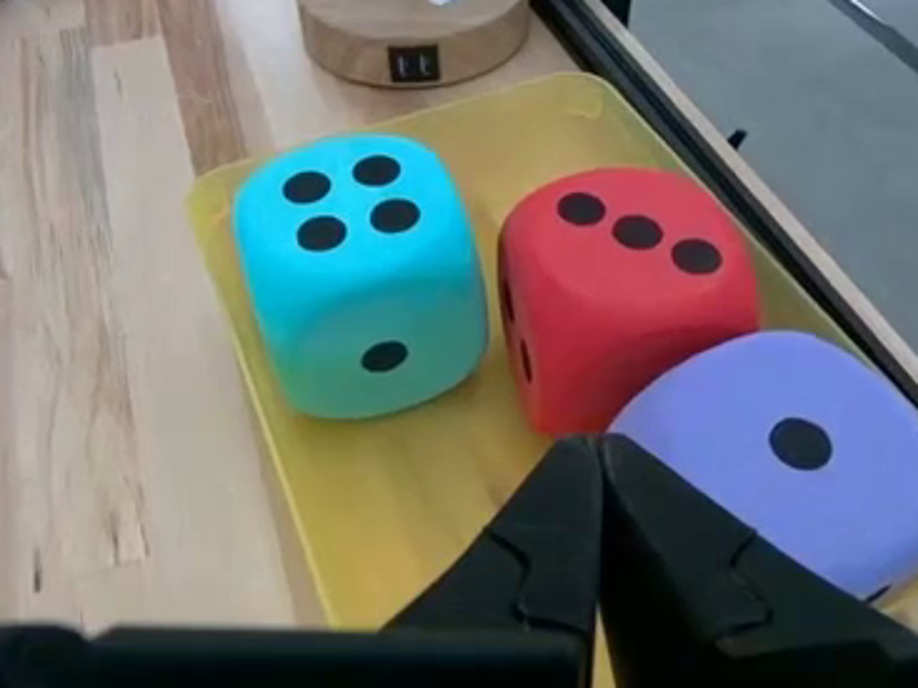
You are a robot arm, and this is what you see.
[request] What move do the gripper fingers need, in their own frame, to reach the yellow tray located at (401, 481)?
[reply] 6 cm to the left, 11 cm down, 17 cm forward
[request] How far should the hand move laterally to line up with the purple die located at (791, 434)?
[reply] 7 cm to the right
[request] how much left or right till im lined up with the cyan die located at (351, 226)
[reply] 7 cm to the left
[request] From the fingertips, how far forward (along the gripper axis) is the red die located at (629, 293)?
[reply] about 15 cm
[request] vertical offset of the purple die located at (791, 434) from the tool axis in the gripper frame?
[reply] 5 cm down
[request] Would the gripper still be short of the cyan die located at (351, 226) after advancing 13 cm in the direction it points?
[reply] yes
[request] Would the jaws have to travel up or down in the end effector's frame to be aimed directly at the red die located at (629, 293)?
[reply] down
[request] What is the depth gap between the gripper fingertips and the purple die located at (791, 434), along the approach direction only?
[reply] about 11 cm
